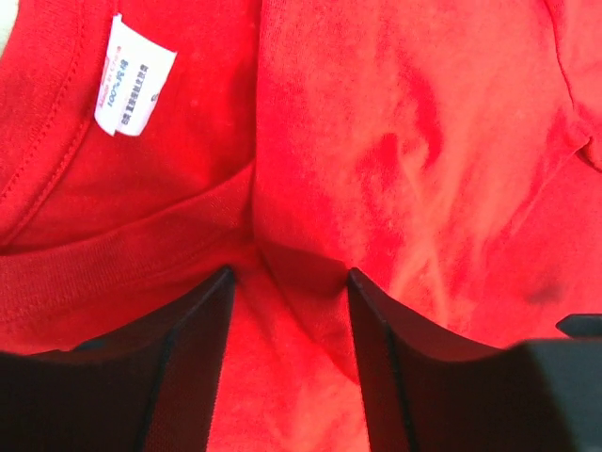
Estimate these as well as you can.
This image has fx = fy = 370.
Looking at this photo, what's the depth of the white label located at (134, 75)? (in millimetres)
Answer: approx. 95 millimetres
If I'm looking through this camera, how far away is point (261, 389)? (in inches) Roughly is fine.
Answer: approx. 7 inches
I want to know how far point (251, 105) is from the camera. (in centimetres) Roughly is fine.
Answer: approx. 13 centimetres
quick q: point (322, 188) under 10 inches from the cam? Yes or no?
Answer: yes
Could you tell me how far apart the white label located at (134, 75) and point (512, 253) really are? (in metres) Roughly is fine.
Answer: approx. 0.22 metres
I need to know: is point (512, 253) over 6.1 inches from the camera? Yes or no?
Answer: yes
